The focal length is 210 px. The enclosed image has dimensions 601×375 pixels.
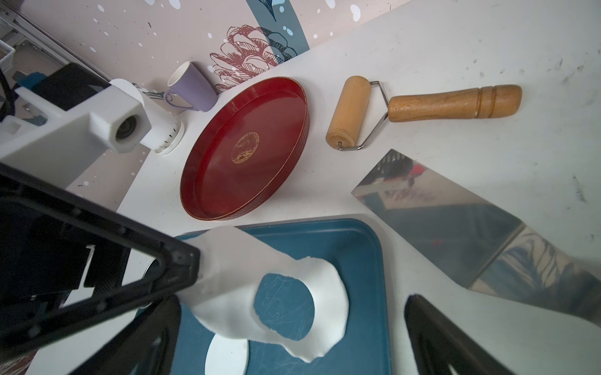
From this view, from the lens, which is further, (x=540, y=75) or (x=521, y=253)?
(x=540, y=75)

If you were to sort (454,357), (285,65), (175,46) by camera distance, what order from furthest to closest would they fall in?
(175,46) → (285,65) → (454,357)

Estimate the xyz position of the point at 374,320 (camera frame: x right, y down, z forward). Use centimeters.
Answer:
(6.5, 11.2, 18.6)

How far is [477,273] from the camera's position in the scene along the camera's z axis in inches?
6.70

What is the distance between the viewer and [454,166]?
215mm

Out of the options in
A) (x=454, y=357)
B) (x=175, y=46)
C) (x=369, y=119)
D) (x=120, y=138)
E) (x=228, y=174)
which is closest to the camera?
(x=454, y=357)

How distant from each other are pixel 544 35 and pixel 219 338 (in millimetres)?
487

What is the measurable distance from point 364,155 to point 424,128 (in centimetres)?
7.4

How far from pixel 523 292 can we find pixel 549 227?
0.053m

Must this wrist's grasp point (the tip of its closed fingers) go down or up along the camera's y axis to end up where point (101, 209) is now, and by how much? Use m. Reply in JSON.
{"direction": "up", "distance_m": 0.042}

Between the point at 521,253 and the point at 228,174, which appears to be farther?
the point at 228,174

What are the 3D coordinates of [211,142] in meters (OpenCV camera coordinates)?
(-0.213, -0.095, 0.497)

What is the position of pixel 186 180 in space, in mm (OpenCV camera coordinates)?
(-241, -10, 442)

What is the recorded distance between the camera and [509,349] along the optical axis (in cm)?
14.5

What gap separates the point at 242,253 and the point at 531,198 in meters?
0.233

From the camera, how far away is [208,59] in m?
0.558

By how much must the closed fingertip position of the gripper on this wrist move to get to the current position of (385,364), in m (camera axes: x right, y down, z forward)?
(0.066, 0.083, 0.073)

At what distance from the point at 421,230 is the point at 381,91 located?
0.666 ft

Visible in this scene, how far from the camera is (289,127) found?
378mm

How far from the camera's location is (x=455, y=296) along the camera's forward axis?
6.72 inches

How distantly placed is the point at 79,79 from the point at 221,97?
52.2 centimetres

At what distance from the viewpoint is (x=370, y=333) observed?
0.602 feet

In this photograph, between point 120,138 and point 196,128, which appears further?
point 196,128

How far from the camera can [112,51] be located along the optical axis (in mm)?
583

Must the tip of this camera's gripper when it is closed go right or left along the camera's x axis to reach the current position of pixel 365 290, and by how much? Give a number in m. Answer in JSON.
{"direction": "right", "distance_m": 0.060}

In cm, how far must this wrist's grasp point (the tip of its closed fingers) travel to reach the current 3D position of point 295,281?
15.2

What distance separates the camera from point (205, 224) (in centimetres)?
37.6
